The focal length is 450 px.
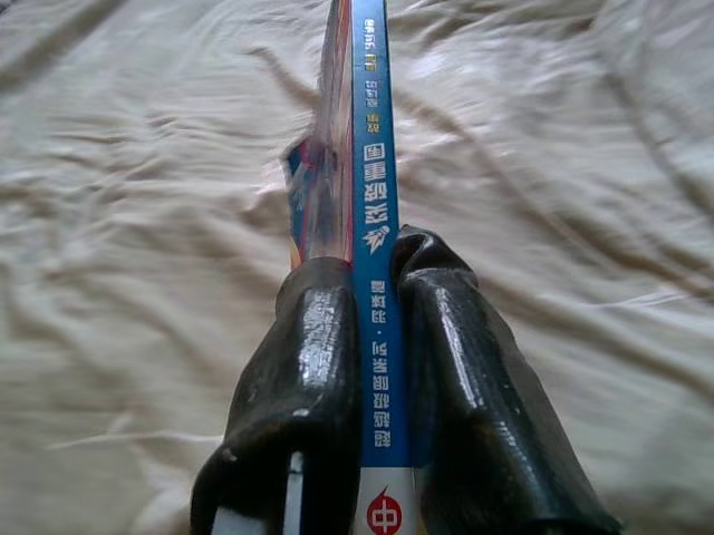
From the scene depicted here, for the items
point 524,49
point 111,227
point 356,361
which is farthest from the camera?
point 524,49

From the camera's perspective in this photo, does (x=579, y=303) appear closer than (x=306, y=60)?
Yes

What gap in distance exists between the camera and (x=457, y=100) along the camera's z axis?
417 mm

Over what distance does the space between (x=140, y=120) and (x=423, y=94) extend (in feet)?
0.94

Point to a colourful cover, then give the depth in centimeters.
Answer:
(367,144), 10.4 centimeters

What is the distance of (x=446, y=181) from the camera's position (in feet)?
1.12

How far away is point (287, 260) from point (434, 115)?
20.0 cm

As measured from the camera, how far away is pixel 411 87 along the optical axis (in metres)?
0.44

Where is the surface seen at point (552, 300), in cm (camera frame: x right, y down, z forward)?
(11.9, 2.2, 26.6)

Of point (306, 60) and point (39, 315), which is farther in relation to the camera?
point (306, 60)

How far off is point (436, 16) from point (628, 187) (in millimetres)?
345

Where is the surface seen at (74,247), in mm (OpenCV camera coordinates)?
(-214, -13, 341)

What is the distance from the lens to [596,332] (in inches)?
10.04

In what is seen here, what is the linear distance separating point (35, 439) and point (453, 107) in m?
0.39

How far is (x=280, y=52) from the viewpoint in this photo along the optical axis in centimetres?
52.1

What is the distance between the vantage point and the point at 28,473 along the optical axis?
0.777ft

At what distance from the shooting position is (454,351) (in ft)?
0.21

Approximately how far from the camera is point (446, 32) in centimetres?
52.5
